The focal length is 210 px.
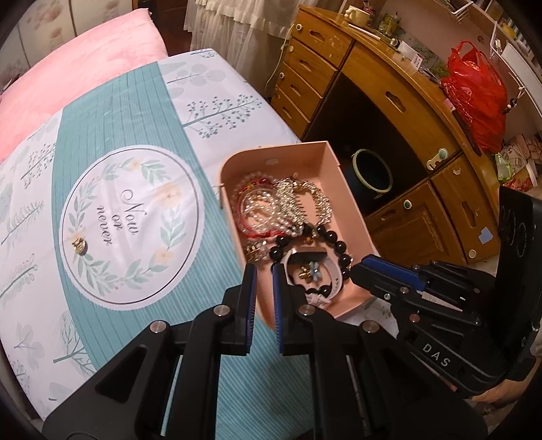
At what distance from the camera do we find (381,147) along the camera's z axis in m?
0.93

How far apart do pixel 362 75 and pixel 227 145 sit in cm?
62.1

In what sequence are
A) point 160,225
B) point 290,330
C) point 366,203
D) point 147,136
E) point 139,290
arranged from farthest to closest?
point 366,203, point 147,136, point 160,225, point 139,290, point 290,330

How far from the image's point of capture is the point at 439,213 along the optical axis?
50.7 centimetres

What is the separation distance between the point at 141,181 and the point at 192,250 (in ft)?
0.35

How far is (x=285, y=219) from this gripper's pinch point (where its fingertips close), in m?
0.09

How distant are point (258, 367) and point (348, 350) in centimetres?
15.4

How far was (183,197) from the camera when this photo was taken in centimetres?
21.9

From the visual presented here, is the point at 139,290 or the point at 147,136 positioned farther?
the point at 147,136

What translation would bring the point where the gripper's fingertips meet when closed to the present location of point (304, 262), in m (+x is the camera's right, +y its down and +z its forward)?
(0.039, 0.016, 0.074)

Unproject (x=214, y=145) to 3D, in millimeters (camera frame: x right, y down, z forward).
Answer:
(-66, -86, 253)

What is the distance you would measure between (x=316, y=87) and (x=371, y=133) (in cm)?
40.0

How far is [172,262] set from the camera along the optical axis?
0.19 metres

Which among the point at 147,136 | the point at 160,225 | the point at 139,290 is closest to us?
the point at 139,290

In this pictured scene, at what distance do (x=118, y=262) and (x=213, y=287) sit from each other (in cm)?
10.9

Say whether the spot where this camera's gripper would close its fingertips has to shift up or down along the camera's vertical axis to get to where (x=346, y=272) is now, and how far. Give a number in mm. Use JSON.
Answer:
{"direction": "down", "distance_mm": 31}

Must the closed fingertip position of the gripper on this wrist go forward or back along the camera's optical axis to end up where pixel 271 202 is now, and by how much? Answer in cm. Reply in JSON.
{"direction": "forward", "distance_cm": 9.3}

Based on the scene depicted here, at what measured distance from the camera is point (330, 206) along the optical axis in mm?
246

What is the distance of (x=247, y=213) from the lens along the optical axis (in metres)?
0.22

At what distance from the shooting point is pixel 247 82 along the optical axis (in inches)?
12.53

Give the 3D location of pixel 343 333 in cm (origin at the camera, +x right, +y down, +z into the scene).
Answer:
(3.0, 4.6, 6.6)

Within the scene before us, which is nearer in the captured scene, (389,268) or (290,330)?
(290,330)

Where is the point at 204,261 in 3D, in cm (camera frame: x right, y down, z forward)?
(-6.1, 4.9, 20.0)

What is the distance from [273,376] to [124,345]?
0.16m

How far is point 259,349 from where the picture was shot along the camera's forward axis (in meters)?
0.18

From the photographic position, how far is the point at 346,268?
0.21 meters

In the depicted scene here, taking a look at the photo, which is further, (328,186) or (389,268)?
(328,186)
